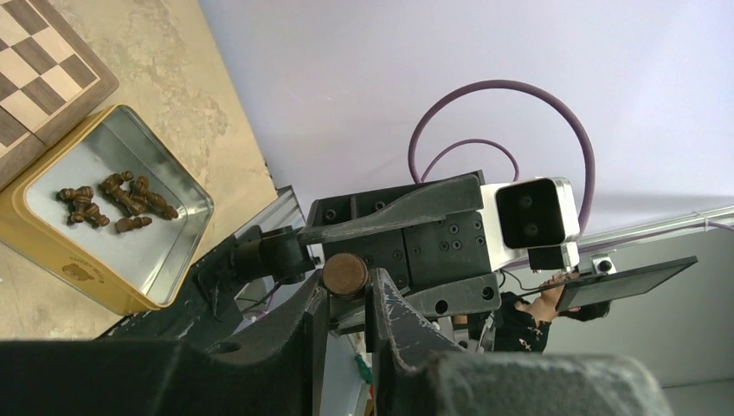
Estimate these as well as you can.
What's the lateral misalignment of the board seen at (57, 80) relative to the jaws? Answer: left: 32.8 cm
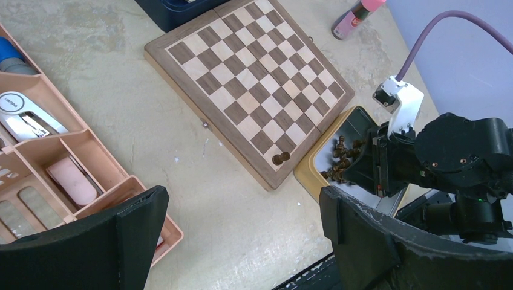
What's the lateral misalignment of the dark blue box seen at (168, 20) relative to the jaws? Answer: left: 13.2 cm
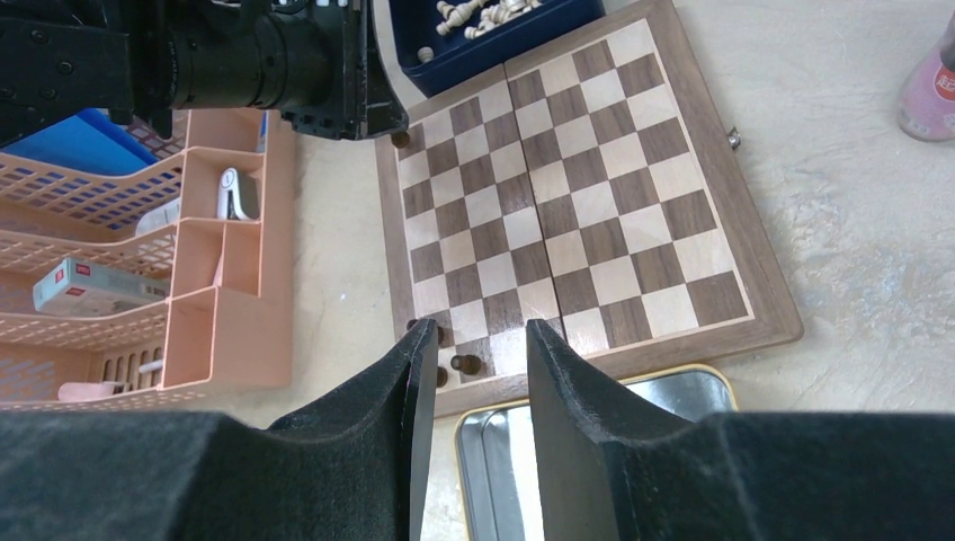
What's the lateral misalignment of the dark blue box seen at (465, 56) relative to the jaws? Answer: left: 1.7 cm
